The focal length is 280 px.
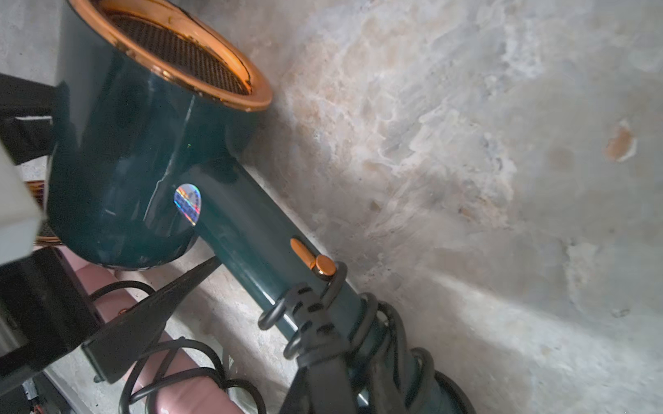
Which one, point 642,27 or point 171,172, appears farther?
point 171,172

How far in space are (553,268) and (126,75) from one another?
0.567 ft

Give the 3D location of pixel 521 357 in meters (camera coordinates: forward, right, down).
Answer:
(0.111, 0.080, 0.059)

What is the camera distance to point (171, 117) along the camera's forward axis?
112 mm

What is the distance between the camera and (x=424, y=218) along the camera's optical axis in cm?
12.3

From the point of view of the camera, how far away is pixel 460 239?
0.117m

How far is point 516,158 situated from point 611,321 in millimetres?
64

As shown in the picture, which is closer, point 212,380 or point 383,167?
point 383,167

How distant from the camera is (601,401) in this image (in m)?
0.100

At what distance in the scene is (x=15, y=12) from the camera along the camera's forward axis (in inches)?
10.99

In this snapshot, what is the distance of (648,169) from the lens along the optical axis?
8.7 centimetres

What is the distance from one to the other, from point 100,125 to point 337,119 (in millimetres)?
99

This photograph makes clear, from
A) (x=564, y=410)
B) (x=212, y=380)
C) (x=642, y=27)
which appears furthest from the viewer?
(x=212, y=380)

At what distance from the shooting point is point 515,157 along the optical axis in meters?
0.104

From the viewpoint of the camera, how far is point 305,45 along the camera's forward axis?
0.456ft

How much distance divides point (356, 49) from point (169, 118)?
0.275ft

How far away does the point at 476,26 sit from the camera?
104 mm

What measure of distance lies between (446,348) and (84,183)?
179 mm

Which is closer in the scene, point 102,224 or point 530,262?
point 530,262

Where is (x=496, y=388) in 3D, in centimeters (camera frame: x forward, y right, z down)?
(11.8, 7.3, 7.5)

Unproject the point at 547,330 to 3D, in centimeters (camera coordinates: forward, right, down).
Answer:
(10.6, 8.6, 4.6)

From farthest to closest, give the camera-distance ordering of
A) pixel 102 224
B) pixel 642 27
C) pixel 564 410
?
1. pixel 102 224
2. pixel 564 410
3. pixel 642 27

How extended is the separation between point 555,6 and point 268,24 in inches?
4.87
